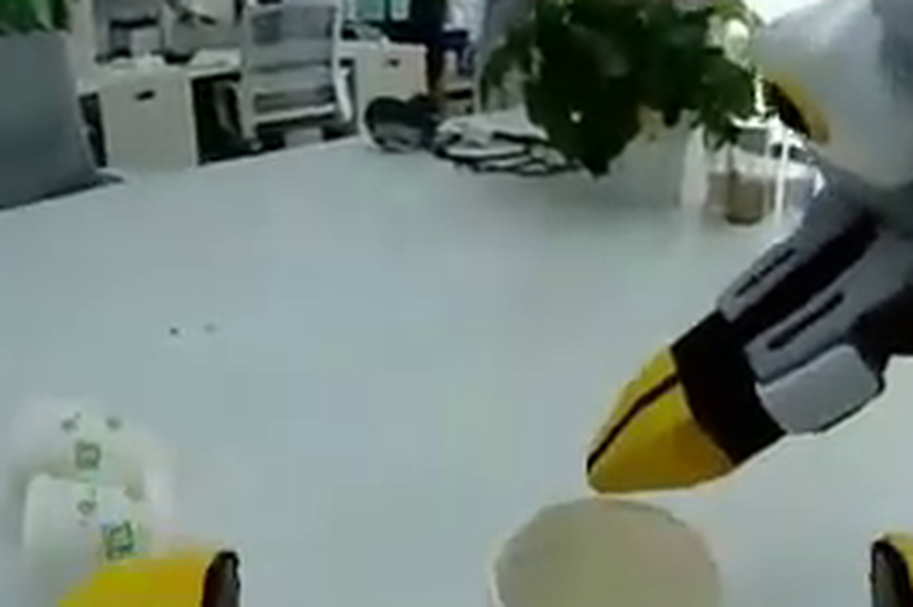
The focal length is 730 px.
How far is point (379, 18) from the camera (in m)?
4.110
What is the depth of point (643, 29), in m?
0.846
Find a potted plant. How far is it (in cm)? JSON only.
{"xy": [619, 70], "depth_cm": 81.1}
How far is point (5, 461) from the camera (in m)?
0.370
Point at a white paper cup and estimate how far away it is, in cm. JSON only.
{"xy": [605, 591], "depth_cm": 22.5}
